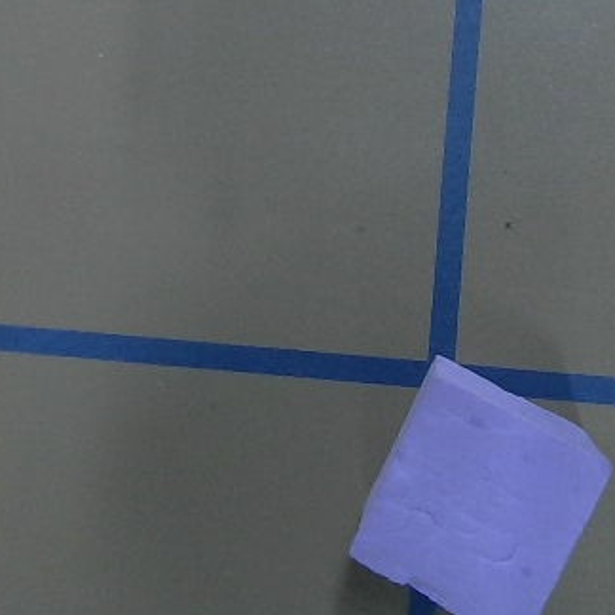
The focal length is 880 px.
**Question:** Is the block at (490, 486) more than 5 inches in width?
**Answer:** No.

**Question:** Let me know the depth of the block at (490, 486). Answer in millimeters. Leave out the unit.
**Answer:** 262

